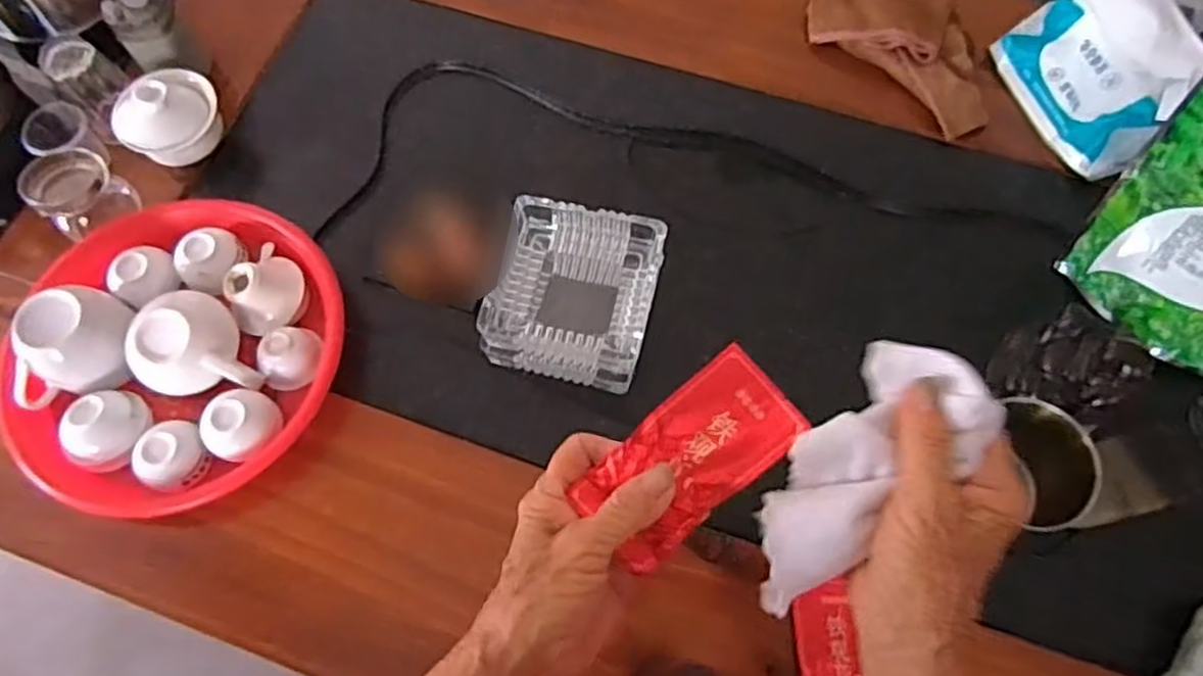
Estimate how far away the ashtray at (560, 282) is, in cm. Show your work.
Edges: (586, 207), (546, 377)
Physical size ≈ 13.9 cm
Size in pixels = sqrt((586 - 546)^2 + (377 - 207)^2) = 175 px
Focal length ≈ 760 px
Distance = focal length * physical size / size in pixels = 760 * 13.9 / 175 = 60.4 cm
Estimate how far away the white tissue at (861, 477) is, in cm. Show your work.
Edges: (961, 357), (765, 611)
Physical size ≈ 14.8 cm
Size in pixels = sqrt((961 - 765)^2 + (611 - 357)^2) = 321 px
Distance = focal length * physical size / size in pixels = 760 * 14.8 / 321 = 35.0 cm
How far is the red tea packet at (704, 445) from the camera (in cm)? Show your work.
Edges: (616, 558), (794, 405)
Physical size ≈ 11.5 cm
Size in pixels = sqrt((794 - 616)^2 + (558 - 405)^2) = 235 px
Distance = focal length * physical size / size in pixels = 760 * 11.5 / 235 = 37.2 cm
